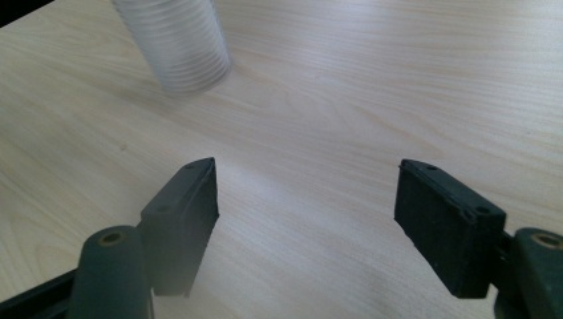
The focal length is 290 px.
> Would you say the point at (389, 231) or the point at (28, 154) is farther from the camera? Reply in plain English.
Farther: the point at (28, 154)
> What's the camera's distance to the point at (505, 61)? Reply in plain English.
The camera is 20.8 cm from the point at (505, 61).
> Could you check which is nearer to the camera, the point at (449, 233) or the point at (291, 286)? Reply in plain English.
The point at (449, 233) is nearer the lens.
